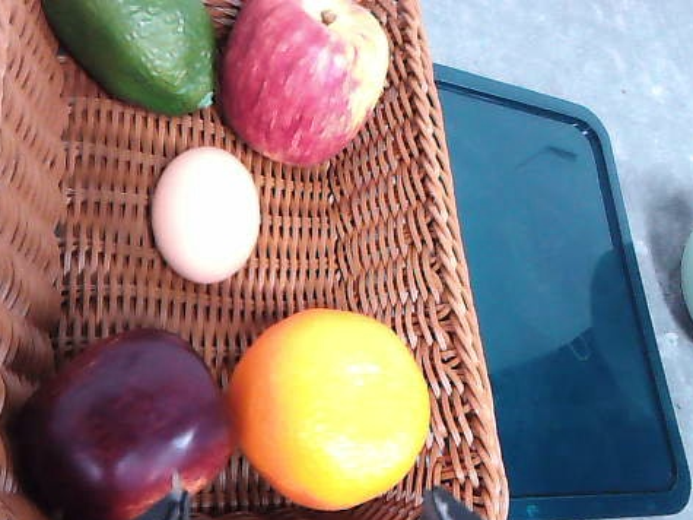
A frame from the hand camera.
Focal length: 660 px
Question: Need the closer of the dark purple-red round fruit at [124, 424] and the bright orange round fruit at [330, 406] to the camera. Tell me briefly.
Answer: The dark purple-red round fruit, by the look of it.

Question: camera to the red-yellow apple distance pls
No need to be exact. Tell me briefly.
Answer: 0.27 m or so.

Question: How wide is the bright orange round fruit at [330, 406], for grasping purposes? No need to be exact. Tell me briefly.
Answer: Something like 0.07 m.

